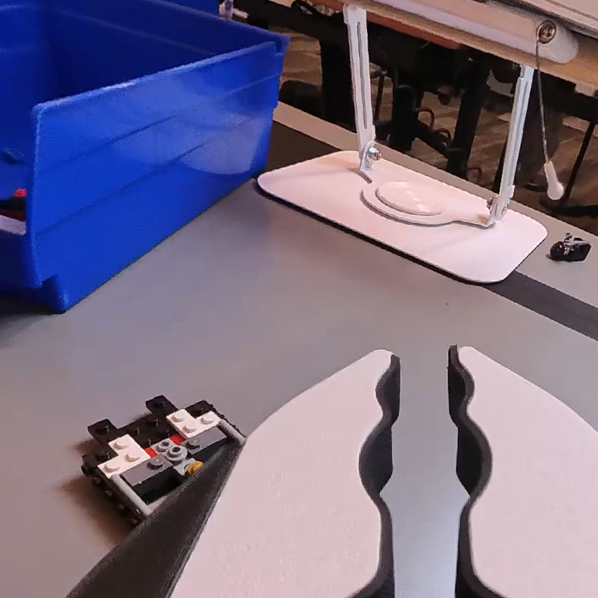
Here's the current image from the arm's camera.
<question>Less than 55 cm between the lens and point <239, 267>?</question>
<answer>yes</answer>
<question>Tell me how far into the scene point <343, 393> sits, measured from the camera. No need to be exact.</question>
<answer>I'd estimate 11 cm.</answer>
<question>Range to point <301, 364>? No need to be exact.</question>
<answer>Roughly 29 cm.</answer>
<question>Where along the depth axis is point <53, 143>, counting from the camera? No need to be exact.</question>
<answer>Roughly 27 cm.</answer>
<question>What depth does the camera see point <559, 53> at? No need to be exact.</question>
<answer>It's 32 cm away.</answer>
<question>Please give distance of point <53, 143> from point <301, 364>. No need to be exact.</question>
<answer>approx 14 cm</answer>
